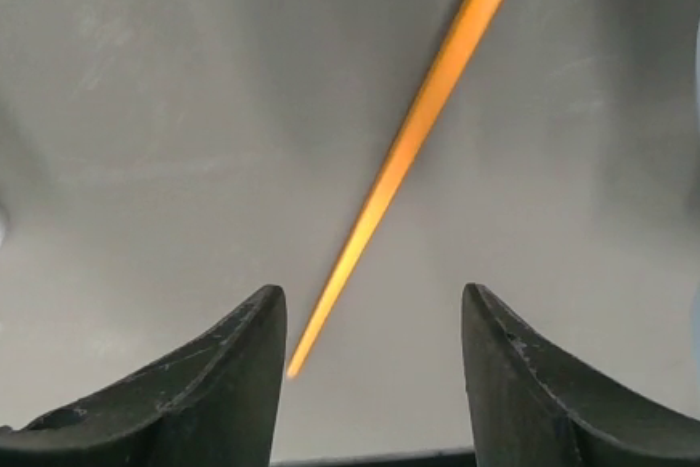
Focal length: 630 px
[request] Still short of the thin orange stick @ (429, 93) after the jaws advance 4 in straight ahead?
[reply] No
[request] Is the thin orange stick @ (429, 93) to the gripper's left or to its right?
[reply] right
